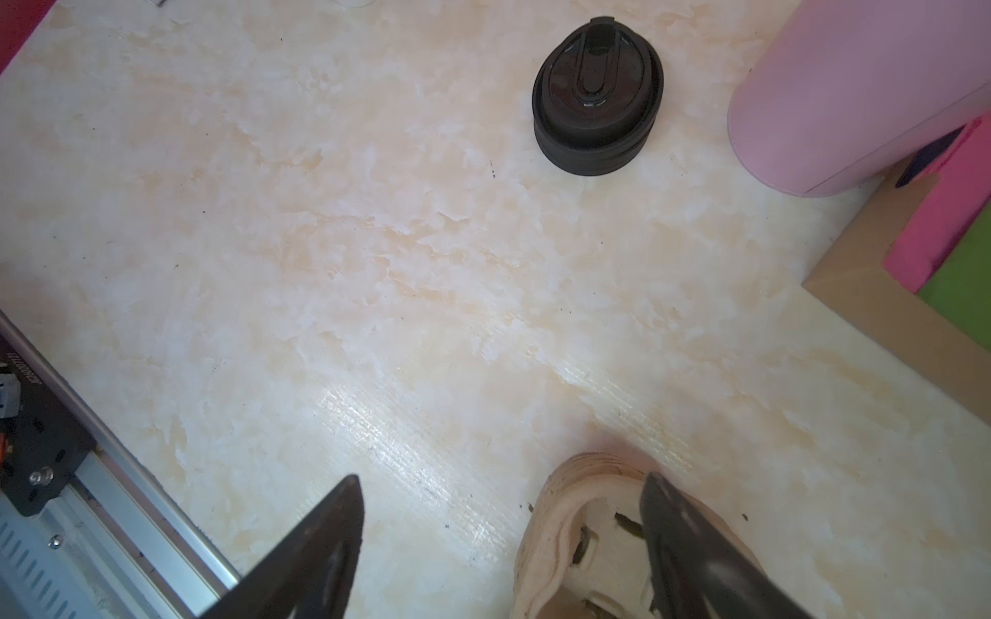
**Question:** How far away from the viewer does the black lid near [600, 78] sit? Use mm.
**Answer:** The camera is 233 mm from the black lid near [600, 78].

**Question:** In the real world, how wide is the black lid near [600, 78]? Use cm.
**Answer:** Something like 8.6 cm.

